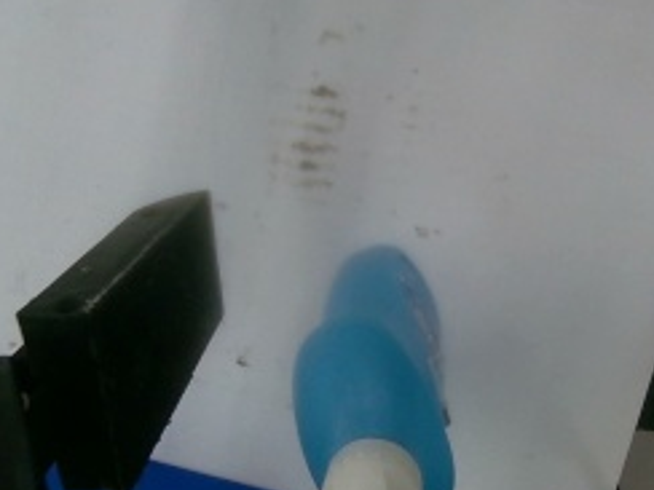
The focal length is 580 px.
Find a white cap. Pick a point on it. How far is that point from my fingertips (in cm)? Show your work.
Where the fingertips would meet: pixel (436, 245), depth ~ 11.4 cm
White cap: pixel (371, 483), depth ~ 17.9 cm
Forward = object depth - fingertip depth = 17.9 - 11.4 = 6.5 cm
Right of the fingertips ~ -1.4 cm
Down from the fingertips ~ 7.8 cm
Distance = sqrt(forward**2 + right**2 + down**2) = sqrt(6.5**2 + (-1.4)**2 + 7.8**2) = 10.2 cm
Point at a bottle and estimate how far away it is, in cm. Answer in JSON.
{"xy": [371, 416], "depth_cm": 20.0}
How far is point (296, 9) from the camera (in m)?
0.344
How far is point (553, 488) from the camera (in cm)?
37.9
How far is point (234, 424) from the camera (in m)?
0.383
